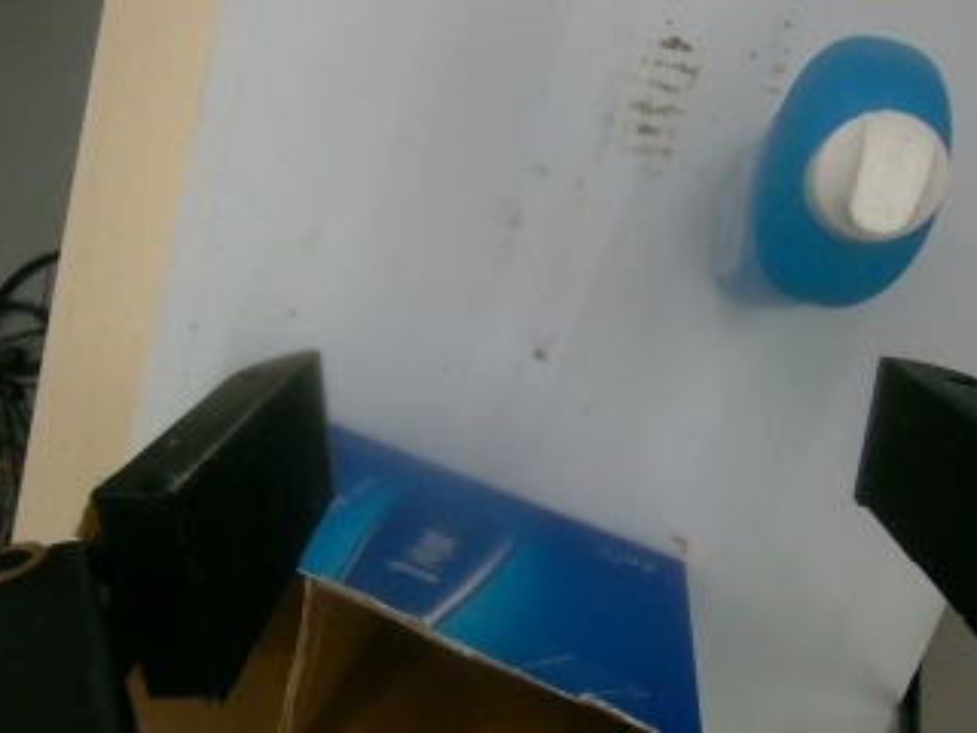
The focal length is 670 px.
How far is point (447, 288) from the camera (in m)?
0.39
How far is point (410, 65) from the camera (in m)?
0.38
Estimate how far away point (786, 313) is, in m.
0.35
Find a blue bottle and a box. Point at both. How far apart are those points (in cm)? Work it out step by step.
Blue bottle: pixel (853, 163), depth ≈ 16.7 cm
Box: pixel (499, 618), depth ≈ 26.2 cm
Offset in the image plane ≈ 17.8 cm
Depth offset = 26.2 - 16.7 = 9.5 cm
Distance = sqrt(offset in the image plane^2 + depth offset^2) = sqrt(17.8^2 + 9.5^2) = 20.2 cm
